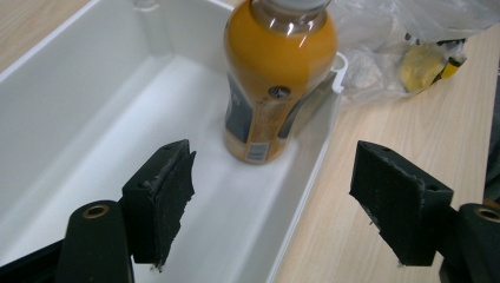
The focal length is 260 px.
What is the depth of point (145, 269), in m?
0.188
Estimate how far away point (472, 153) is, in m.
0.254
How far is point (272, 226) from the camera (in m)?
0.205
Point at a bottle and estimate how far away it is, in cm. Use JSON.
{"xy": [280, 38], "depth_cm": 11.3}
